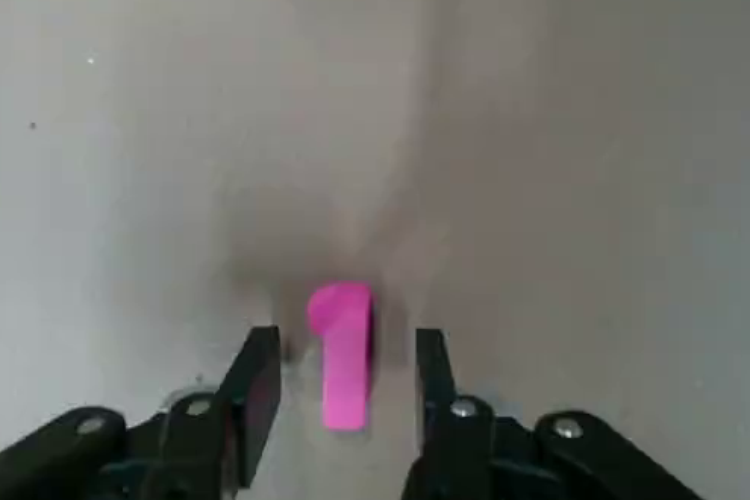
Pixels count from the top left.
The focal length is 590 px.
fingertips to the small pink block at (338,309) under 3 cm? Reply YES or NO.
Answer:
YES
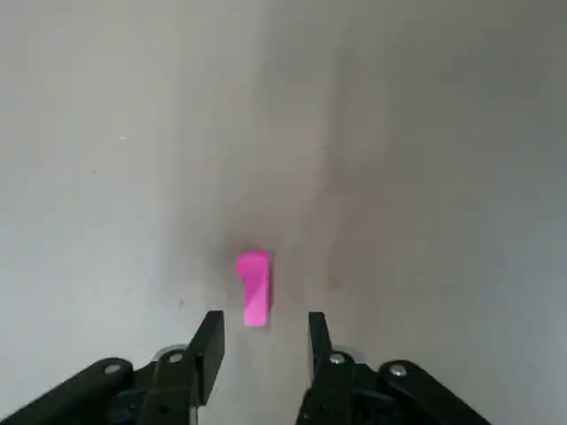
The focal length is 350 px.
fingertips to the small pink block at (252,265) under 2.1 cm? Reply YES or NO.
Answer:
NO
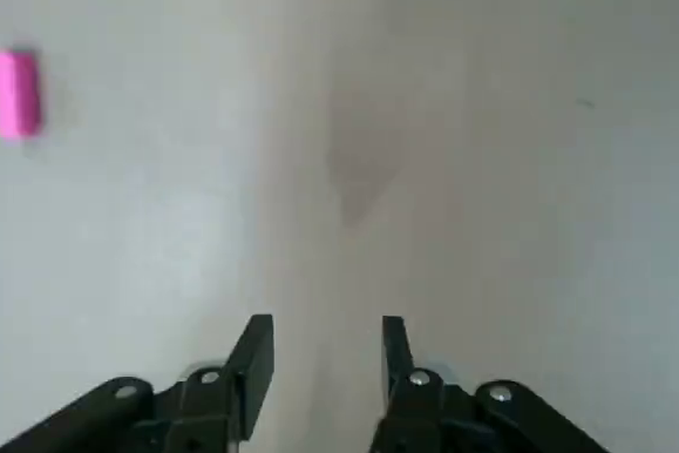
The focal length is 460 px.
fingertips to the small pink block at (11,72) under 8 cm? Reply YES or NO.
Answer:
NO
